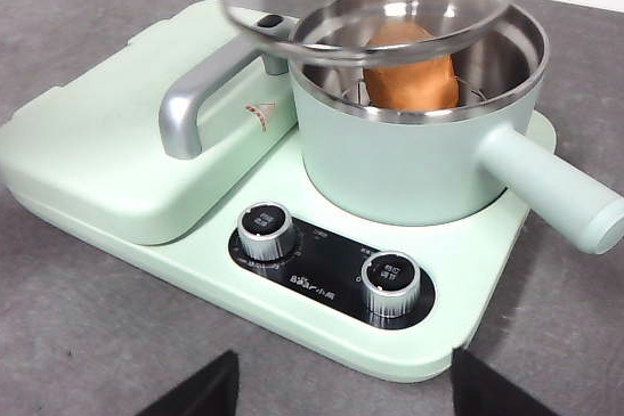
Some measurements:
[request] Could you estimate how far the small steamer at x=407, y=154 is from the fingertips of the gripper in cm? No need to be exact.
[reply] 18 cm
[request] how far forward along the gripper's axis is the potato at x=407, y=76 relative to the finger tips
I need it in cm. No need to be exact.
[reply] 22 cm
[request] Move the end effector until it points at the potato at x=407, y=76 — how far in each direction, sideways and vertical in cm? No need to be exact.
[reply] 4 cm to the right; 5 cm up
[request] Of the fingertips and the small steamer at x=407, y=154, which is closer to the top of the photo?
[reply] the small steamer at x=407, y=154
